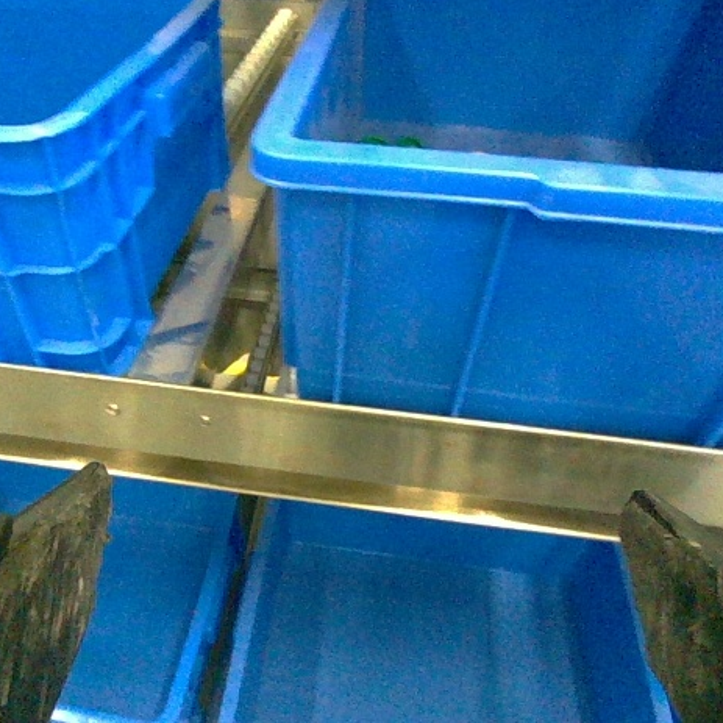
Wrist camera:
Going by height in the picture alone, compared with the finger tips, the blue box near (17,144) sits higher.
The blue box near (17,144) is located 25.5 centimetres from the end effector's fingertips.
